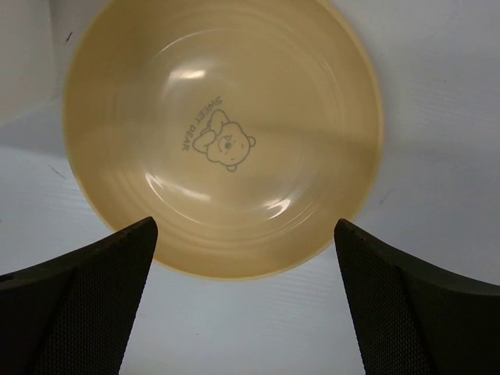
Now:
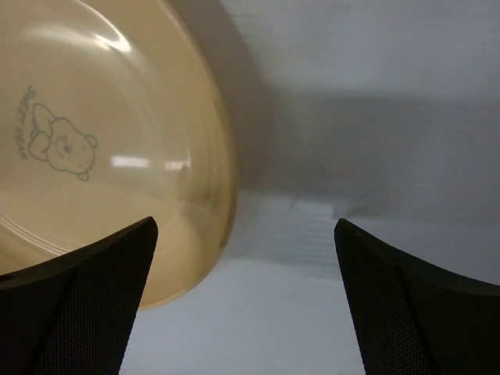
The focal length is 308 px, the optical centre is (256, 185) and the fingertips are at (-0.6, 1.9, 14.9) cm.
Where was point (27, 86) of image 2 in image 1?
[217, 96]
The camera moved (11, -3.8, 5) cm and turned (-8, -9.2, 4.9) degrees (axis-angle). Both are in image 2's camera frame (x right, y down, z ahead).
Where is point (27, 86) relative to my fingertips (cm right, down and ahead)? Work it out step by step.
In image 1: (217, 96)
Lens distortion: small
Without the rotation = (217, 96) rotated by (8, 9.2, -4.9) degrees = (256, 50)
Parallax in x = 256 - 27 = 229 px
Pixels from centre = 256 - 256 = 0 px
Depth = (focal length * move right - pixels from centre * move ahead) / parallax = (308 * 11 - 0 * 5) / 229 = (3388 - 0) / 229 = 3388 / 229 = 14.8 cm
Right of the camera ~ -11.2 cm
Down from the camera ~ -4.8 cm
Offset = (right, down, depth) - fingertips = (-11.2, -4.8, 14.8) - (-0.6, 1.9, 14.9) = (-10.6, -6.7, -0.1) cm
Is that point where the fingertips would close? no
